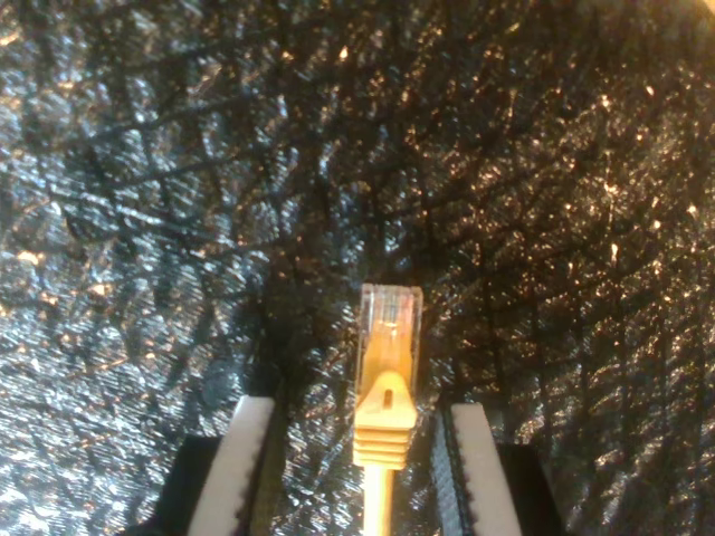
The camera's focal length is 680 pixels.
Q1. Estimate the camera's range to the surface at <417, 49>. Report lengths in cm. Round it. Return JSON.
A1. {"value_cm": 11}

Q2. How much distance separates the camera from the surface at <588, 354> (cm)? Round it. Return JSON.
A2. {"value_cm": 14}

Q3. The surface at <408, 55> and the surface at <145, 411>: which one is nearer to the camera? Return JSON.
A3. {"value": "surface at <408, 55>"}

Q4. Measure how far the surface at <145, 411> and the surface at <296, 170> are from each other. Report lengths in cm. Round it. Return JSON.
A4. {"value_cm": 6}

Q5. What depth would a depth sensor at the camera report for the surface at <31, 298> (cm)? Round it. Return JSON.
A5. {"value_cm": 12}

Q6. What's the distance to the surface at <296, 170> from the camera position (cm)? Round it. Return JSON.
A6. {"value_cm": 12}

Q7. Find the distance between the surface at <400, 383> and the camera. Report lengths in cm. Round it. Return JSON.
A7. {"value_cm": 12}

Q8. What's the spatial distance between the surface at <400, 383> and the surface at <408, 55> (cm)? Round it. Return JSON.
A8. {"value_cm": 6}

